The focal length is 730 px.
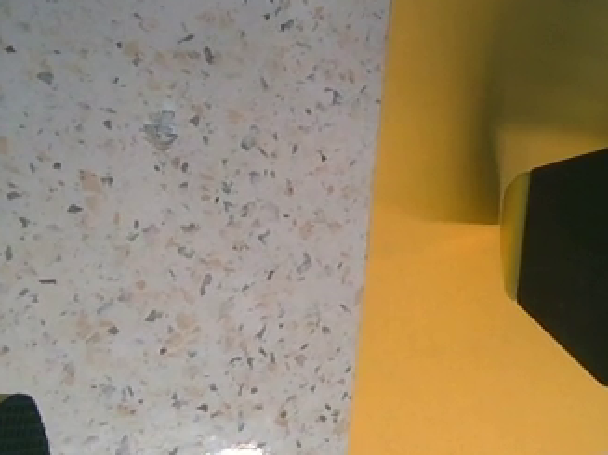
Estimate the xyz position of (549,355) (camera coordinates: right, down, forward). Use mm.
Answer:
(86, 45, 251)

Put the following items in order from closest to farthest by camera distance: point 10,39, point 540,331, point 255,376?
point 10,39 → point 255,376 → point 540,331

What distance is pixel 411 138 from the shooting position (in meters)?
0.200

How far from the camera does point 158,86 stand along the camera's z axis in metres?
0.158

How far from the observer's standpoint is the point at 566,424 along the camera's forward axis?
0.861 feet

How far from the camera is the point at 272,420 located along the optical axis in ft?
0.616

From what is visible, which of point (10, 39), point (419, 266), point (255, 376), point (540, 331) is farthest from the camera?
point (540, 331)

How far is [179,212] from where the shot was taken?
0.165 metres

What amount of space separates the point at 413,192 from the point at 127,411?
93 mm

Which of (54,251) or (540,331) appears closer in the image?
(54,251)

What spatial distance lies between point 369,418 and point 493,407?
0.176 ft

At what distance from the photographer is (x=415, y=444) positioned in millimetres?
219

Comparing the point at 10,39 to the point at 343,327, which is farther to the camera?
the point at 343,327

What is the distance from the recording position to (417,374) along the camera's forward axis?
0.214 m

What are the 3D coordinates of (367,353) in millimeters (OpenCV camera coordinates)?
(18, 35, 202)

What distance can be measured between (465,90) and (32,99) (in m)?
0.121

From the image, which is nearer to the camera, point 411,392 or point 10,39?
point 10,39

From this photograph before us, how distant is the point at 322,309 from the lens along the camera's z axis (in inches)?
7.52

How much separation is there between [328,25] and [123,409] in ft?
0.333

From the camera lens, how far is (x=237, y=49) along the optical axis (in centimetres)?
16.6

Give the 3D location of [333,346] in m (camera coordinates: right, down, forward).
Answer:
(0.008, 0.031, 0.195)

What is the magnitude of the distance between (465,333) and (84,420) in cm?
11.5

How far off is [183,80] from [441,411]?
0.128m
